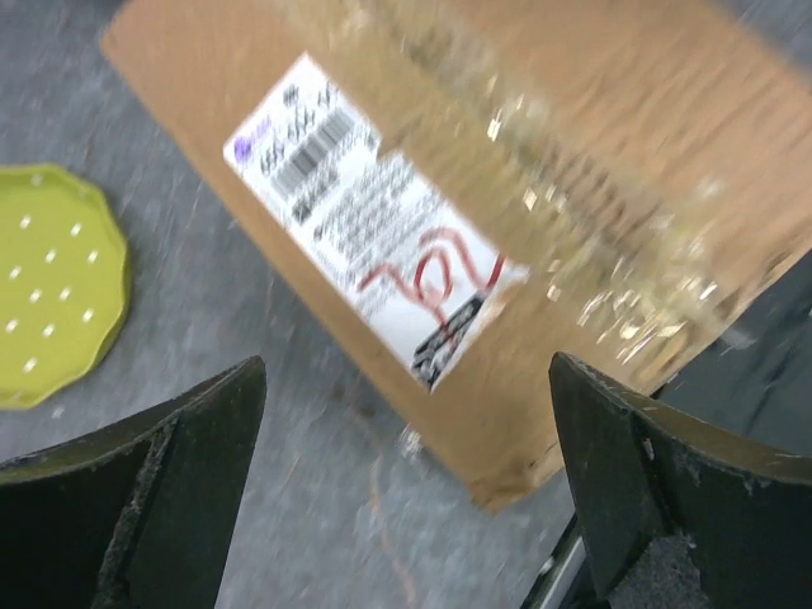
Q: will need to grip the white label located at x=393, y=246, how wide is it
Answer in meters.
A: Around 0.051m across.
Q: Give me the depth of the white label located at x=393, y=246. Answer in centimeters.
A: I'd estimate 18.2cm.
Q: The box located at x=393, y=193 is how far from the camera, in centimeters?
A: Approximately 18.4cm.
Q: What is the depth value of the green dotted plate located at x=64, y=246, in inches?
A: Estimated at 15.8in.
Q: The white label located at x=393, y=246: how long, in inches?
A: Around 4.8in, longest side.
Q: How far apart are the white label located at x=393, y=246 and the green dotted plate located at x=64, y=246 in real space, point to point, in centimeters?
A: Estimated: 35.7cm.
